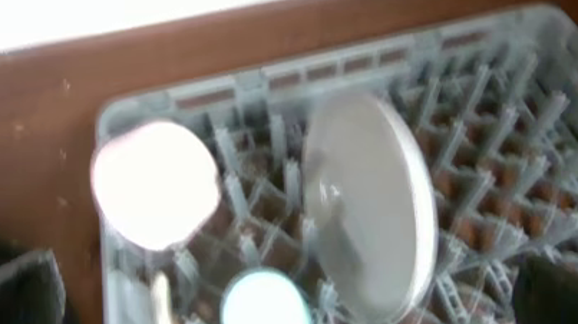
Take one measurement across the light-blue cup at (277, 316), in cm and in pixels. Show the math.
Actual size ≈ 6.5 cm
Edges: (221, 316), (310, 316)
Size in the image = 310 - 221 = 89 px
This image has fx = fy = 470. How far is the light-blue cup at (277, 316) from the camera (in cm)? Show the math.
Depth = focal length * actual size / size in the image = 470 * 6.5 / 89 = 34.3 cm
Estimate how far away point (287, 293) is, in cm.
34.1
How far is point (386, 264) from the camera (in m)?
0.355
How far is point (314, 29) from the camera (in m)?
0.641
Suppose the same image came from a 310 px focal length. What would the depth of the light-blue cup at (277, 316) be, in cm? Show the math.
Depth = focal length * actual size / size in the image = 310 * 6.5 / 89 = 22.6 cm
